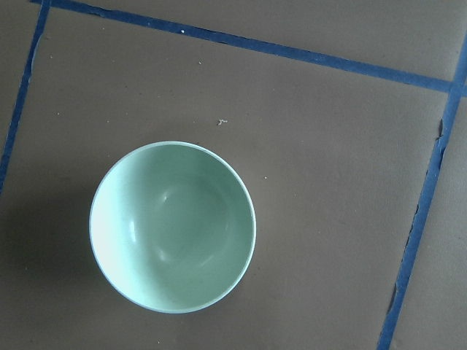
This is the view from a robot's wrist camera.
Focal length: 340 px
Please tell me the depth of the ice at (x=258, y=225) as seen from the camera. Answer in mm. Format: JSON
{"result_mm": null}
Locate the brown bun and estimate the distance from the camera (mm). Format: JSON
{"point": null, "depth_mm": null}
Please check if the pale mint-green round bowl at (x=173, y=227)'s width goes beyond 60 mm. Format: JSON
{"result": true}
